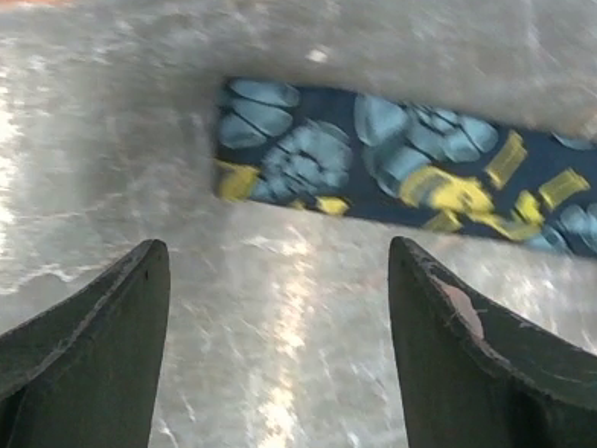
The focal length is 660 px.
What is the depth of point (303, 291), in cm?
22.8
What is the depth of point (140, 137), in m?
0.209
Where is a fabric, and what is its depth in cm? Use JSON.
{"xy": [329, 150], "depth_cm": 20.6}
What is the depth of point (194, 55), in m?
0.209
